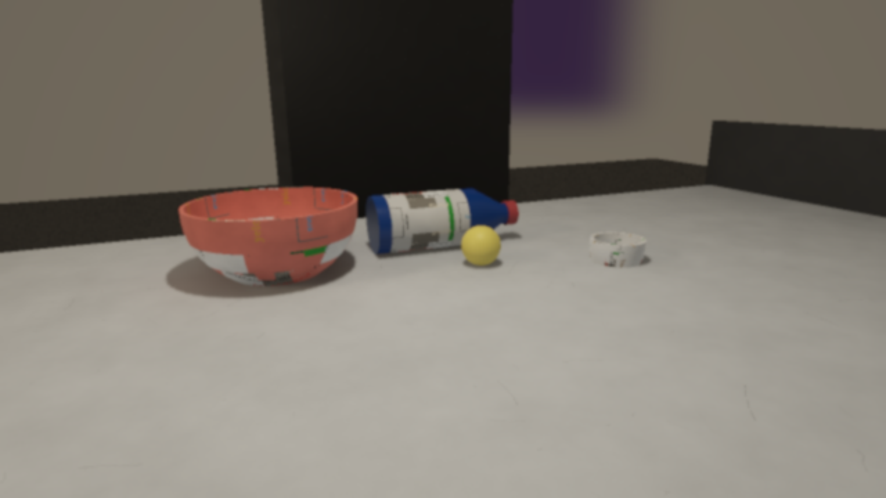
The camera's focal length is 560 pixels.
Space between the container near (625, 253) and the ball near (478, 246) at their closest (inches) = 4.0 inches
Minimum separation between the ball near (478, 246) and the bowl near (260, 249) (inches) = 4.5 inches
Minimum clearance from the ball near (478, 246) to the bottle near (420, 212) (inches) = 1.2 inches
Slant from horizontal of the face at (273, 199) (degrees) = 85°
